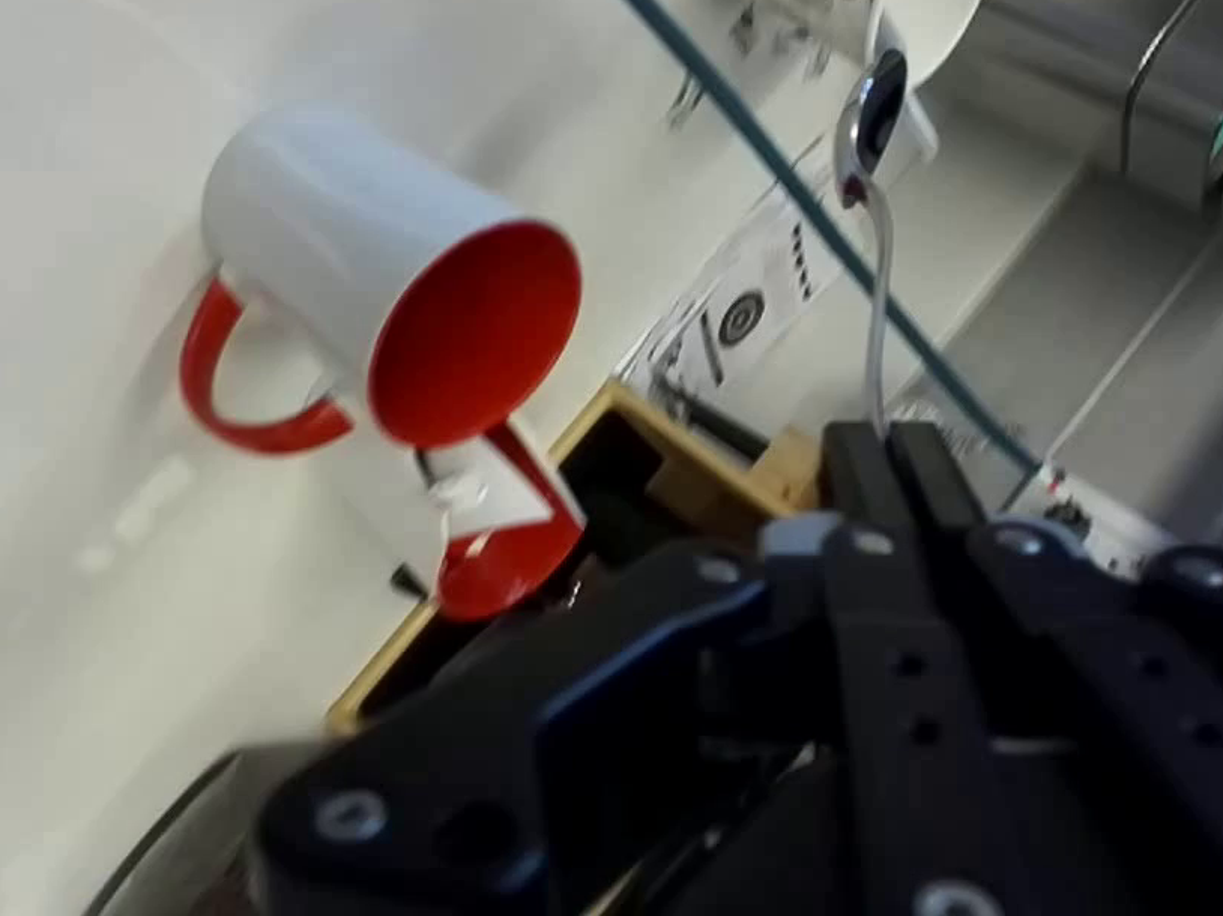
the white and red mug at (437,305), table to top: 10.8 cm
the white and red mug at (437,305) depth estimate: 40.7 cm
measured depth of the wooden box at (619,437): 69.3 cm
